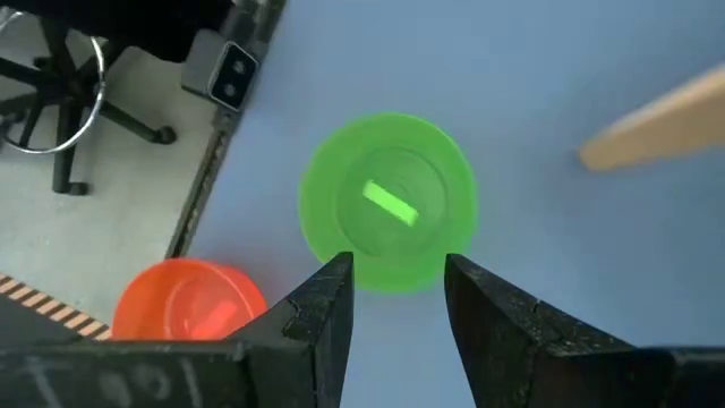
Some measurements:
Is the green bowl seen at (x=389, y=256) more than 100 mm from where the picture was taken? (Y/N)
Y
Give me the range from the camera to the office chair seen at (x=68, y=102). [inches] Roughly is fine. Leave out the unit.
45
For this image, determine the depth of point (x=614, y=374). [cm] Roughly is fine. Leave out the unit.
4
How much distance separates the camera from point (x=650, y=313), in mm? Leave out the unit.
250
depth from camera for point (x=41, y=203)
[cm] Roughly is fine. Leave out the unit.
128
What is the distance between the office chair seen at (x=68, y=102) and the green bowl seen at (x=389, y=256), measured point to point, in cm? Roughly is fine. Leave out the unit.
133
